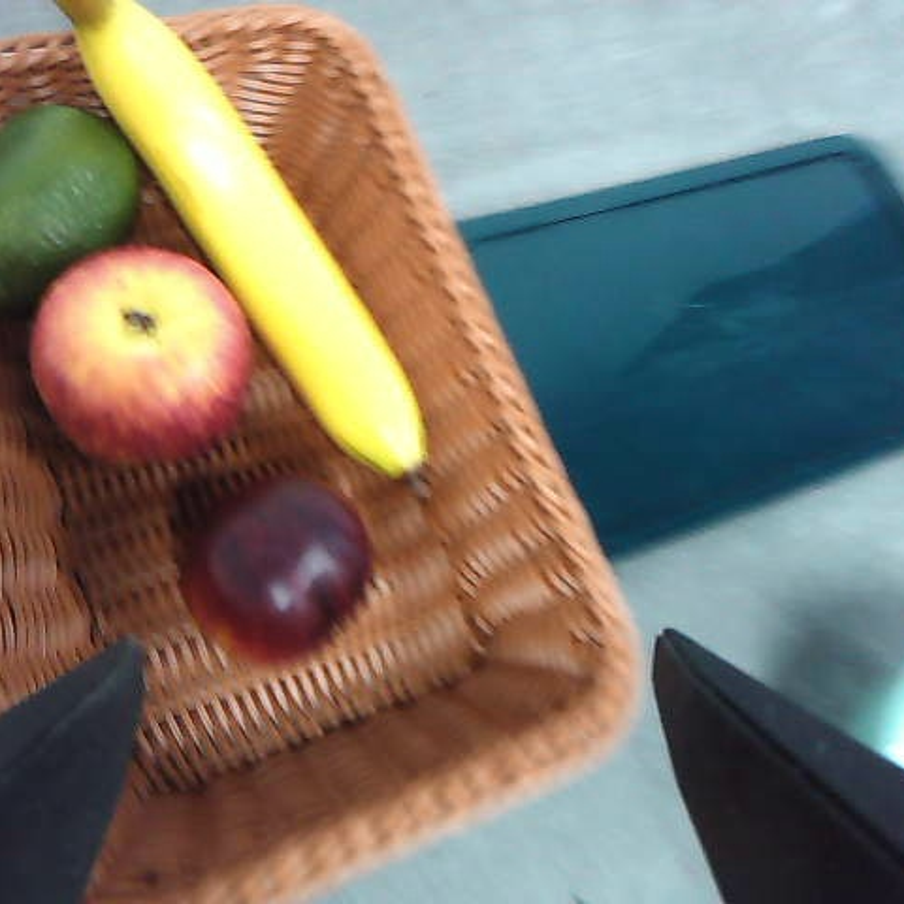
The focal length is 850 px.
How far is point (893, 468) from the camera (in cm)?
39.3
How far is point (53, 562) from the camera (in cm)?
28.6
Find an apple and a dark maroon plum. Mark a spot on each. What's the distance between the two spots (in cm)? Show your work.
Apple: at (144, 349), depth: about 25.9 cm
Dark maroon plum: at (281, 565), depth: about 25.3 cm
Difference in the image plane: about 7.8 cm
Depth difference = 25.9 - 25.3 = 0.6 cm
Straight-line distance = sqrt(difference in the image plane^2 + depth difference^2) = sqrt(7.8^2 + 0.6^2) = 7.8 cm
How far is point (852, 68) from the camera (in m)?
0.476
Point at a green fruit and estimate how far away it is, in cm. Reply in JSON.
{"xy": [46, 196], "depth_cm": 28.4}
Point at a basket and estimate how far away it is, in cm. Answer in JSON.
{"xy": [477, 678], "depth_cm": 30.6}
